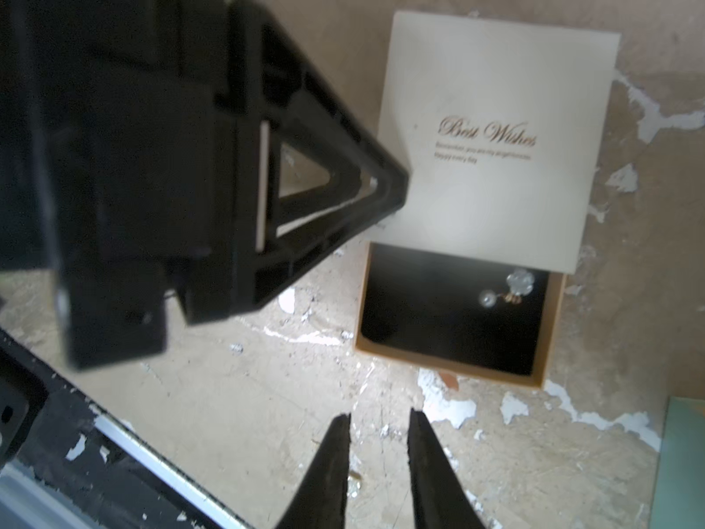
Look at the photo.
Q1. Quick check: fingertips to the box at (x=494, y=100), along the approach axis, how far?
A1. 0.075 metres.

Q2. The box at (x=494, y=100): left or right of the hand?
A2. Right.

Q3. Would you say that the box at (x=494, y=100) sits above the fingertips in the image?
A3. Yes.

